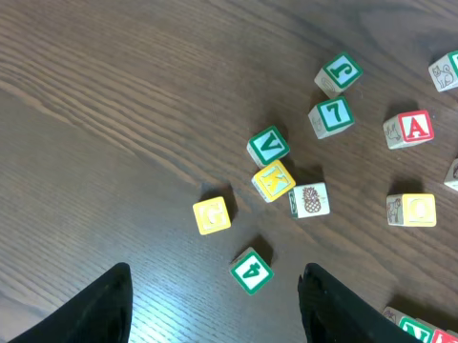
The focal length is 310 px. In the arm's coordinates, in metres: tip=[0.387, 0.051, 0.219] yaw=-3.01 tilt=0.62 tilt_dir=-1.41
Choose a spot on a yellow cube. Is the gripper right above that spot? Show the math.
Yellow cube: at (212, 214)
Going straight down, the gripper lands at: (215, 239)
Error right in the image ≈ -0.004 m
Error up in the image ≈ 0.025 m
Image right, in the arm's axes = (cos(yaw), sin(yaw)) = (cos(-3.01), sin(-3.01)) = (-0.991, -0.131)
Image up, in the arm's axes = (-sin(yaw), cos(yaw)) = (0.131, -0.991)
Move = error right * image right + error up * image up = -0.004 * (-0.991, -0.131) + 0.025 * (0.131, -0.991) = (0.007, -0.024) m
Goal = tip + move = (0.387, 0.051) + (0.007, -0.024) = (0.394, 0.027) m
Length of the move = sqrt(0.007^2 + (-0.024)^2) = 0.025 m
Lined up (within 0.02 m)? 0.025 >= 0.02, so no
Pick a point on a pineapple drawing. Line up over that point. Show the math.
Pineapple drawing: at (309, 194)
Going straight down, the gripper lands at: (215, 239)
Error right in the image ≈ 0.088 m
Error up in the image ≈ 0.044 m
Image right, in the arm's axes = (cos(yaw), sin(yaw)) = (cos(-3.01), sin(-3.01)) = (-0.991, -0.131)
Image up, in the arm's axes = (-sin(yaw), cos(yaw)) = (0.131, -0.991)
Move = error right * image right + error up * image up = 0.088 * (-0.991, -0.131) + 0.044 * (0.131, -0.991) = (-0.081, -0.055) m
Goal = tip + move = (0.387, 0.051) + (-0.081, -0.055) = (0.306, -0.004) m
Length of the move = sqrt((-0.081)^2 + (-0.055)^2) = 0.098 m
Lined up before the move (within 0.02 m)? 0.098 >= 0.02, so no
